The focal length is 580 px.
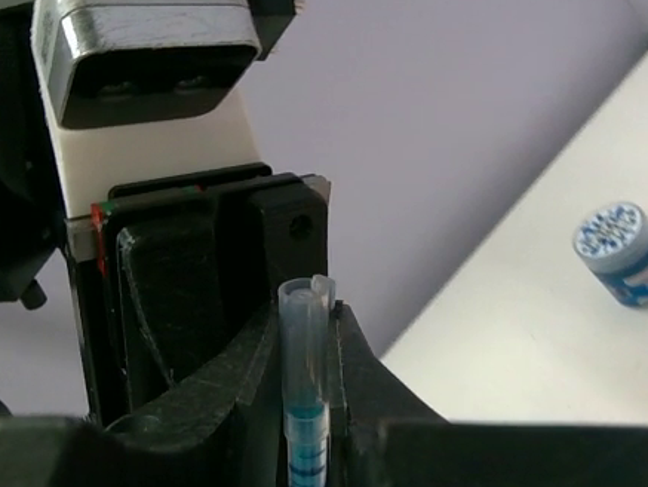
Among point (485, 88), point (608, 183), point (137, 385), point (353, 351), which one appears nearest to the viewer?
point (353, 351)

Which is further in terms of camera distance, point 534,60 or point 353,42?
point 534,60

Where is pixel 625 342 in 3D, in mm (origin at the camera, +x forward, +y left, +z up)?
(475, -248, -81)

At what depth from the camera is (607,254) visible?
475mm

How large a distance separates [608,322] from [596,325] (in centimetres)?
1.1

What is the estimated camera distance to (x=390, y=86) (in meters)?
0.728

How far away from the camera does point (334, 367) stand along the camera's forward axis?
101mm

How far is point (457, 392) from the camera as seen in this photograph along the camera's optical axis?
0.581 metres

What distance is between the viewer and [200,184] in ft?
0.542

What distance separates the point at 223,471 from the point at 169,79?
0.337 ft

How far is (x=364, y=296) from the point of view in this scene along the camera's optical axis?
78.1cm

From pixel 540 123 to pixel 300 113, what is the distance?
34.4 cm

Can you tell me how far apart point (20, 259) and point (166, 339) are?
0.129m

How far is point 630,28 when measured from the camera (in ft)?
2.667

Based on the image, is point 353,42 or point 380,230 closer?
point 353,42

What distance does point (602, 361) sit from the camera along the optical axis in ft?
1.572

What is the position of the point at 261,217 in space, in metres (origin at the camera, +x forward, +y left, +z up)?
(0.157, 0.017, 0.007)

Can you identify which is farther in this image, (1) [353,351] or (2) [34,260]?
(2) [34,260]

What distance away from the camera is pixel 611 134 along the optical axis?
0.652 metres

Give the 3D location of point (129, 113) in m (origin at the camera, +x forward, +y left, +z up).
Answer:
(0.153, 0.051, 0.034)

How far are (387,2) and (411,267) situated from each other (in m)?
0.340

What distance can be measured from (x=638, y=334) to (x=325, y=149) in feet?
1.332

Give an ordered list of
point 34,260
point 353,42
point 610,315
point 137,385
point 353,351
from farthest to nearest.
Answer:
1. point 353,42
2. point 610,315
3. point 34,260
4. point 137,385
5. point 353,351
